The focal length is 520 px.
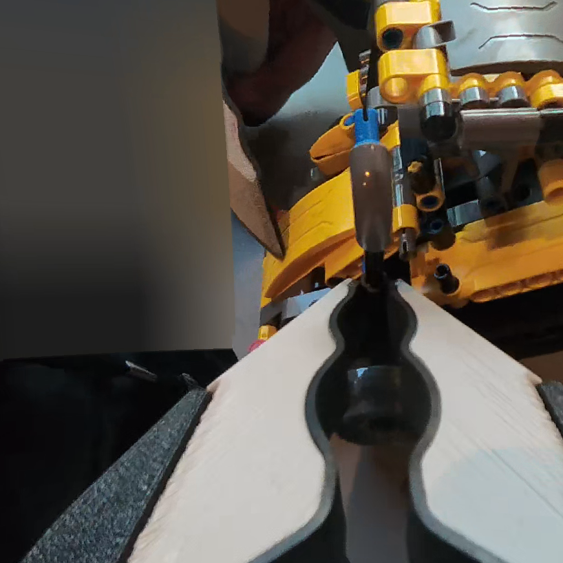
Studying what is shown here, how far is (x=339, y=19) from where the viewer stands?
0.202 m

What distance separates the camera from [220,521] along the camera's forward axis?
70mm

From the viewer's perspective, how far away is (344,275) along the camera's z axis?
164 millimetres

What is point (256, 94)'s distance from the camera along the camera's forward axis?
265 mm

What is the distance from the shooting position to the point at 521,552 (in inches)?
2.32

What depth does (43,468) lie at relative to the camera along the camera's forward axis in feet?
0.811

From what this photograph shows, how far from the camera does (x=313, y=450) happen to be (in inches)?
3.15

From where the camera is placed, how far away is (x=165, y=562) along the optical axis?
0.066 meters
